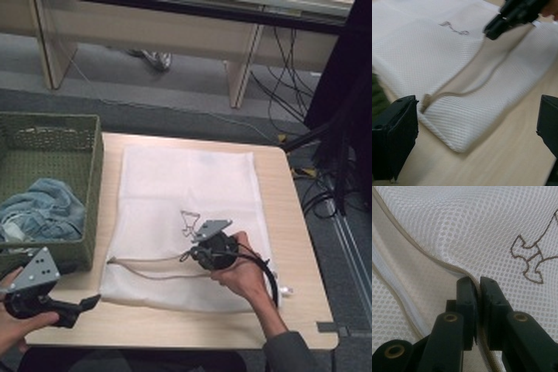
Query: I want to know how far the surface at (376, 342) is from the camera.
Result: 10.0cm.
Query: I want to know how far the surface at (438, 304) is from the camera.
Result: 12.5cm.
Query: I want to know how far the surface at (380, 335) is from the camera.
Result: 10.2cm.
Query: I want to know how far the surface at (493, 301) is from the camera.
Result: 7.7cm.
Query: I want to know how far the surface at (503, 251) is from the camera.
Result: 16.4cm.
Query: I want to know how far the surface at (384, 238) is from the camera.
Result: 13.7cm.
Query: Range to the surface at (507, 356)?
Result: 7.1cm.
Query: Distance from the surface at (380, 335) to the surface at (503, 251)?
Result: 12.5cm.
